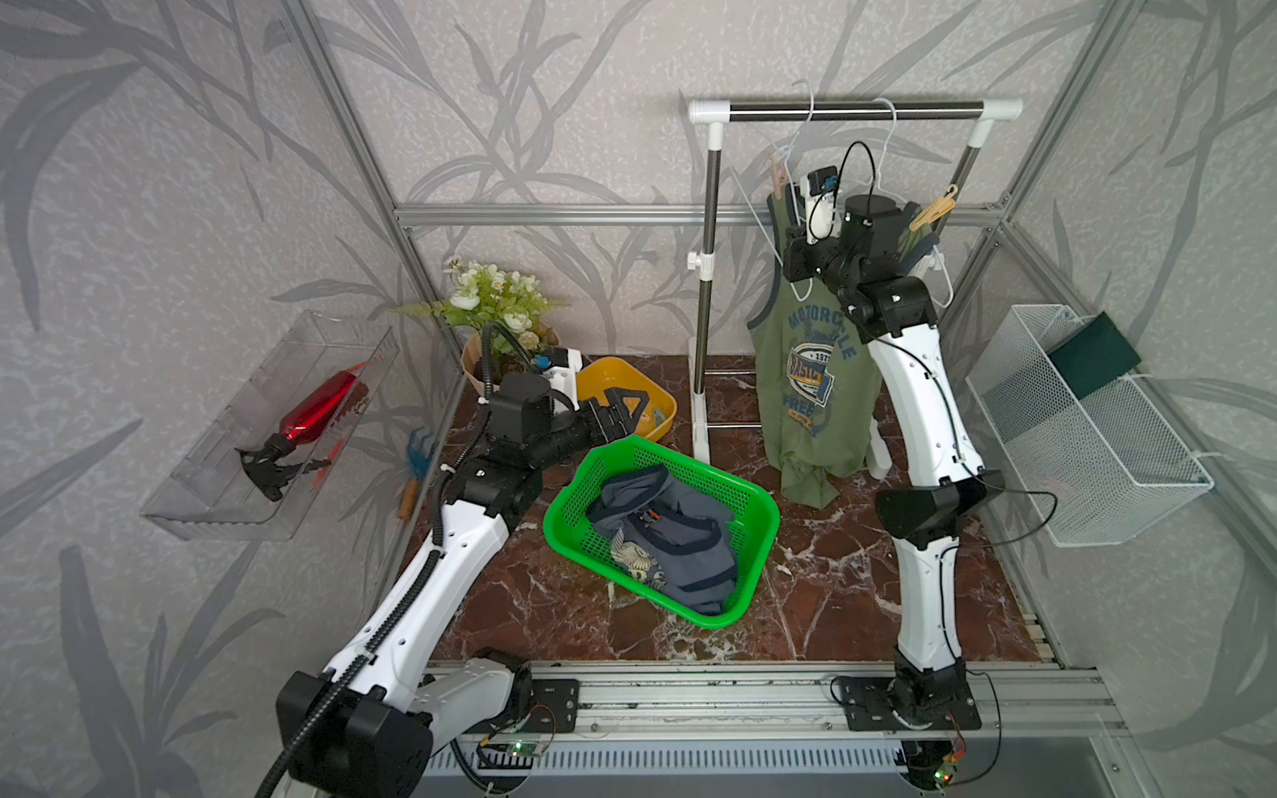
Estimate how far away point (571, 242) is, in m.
1.028
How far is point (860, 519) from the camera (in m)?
0.959
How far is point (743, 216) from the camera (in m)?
1.246
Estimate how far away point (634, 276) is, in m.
1.096
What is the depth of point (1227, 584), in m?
0.603
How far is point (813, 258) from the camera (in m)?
0.670
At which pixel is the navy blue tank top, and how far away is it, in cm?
(678, 539), 81.4 cm
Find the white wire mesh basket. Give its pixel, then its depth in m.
(1131, 476), 0.591 m
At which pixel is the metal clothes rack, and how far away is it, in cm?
(982, 113), 64.4 cm
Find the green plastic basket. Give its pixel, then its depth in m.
(753, 511), 0.885 m
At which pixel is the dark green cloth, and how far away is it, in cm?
(1088, 364), 70.9 cm
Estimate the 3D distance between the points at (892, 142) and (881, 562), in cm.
76.4
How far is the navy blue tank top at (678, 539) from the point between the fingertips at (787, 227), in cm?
53.3
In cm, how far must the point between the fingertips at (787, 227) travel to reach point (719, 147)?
16.5
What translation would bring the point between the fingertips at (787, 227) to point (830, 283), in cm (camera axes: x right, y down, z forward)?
2.7, 11.8, -12.5
